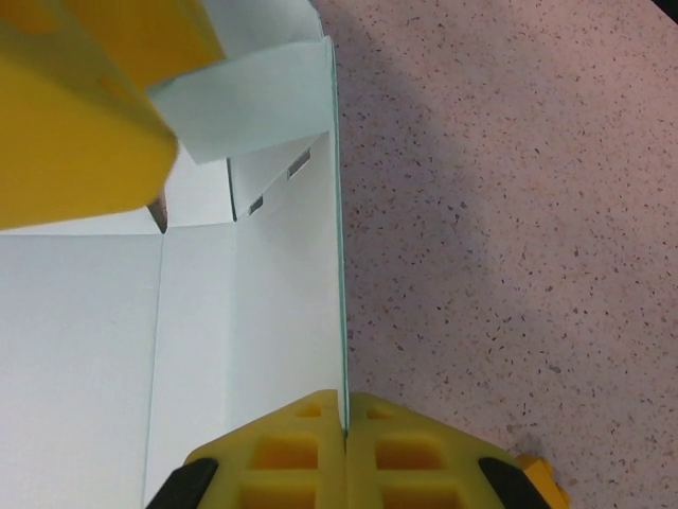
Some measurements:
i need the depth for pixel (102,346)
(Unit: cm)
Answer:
20 cm
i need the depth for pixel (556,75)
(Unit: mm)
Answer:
293 mm
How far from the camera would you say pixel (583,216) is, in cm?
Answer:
27 cm
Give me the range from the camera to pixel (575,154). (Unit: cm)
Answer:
28 cm
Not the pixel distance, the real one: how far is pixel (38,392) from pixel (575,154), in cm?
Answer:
34 cm
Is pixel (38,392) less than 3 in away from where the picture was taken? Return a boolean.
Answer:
False
